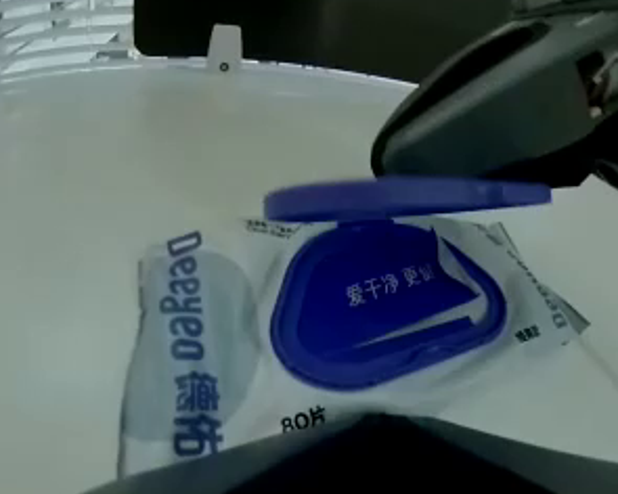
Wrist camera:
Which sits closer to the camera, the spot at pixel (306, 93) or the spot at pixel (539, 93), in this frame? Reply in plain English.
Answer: Closer: the spot at pixel (539, 93)
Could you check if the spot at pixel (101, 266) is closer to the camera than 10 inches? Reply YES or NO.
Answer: YES
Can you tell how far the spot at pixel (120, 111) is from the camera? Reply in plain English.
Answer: 10.1 inches, roughly.
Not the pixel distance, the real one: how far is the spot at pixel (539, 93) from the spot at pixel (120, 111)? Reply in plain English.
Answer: Around 12.0 inches, point to point.
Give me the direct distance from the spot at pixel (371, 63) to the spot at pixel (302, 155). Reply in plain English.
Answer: About 9.9 inches, straight-line.
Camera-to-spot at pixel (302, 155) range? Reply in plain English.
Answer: Somewhere near 9.9 inches.
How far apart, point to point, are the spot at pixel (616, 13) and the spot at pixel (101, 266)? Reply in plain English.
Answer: Close to 9.3 inches.
